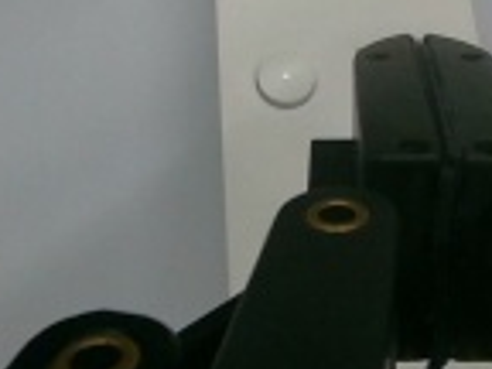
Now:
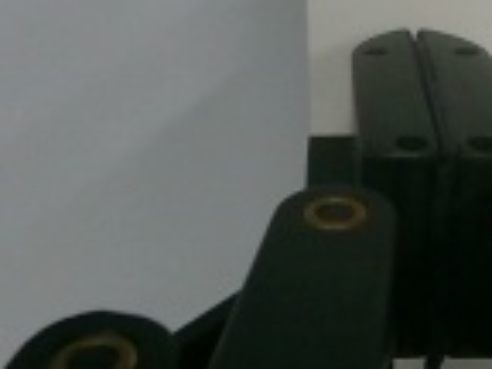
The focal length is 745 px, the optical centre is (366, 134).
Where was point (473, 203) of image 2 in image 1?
on the gripper
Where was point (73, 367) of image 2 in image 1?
on the gripper
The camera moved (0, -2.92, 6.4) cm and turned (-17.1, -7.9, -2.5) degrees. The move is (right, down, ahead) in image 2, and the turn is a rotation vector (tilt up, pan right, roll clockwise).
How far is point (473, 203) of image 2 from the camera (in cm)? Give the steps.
In image 1: it moves with the camera, so can't triangulate
Depth ≈ 8.0 cm
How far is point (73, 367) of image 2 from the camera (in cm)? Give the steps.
In image 1: it moves with the camera, so can't triangulate
Depth ≈ 6.0 cm
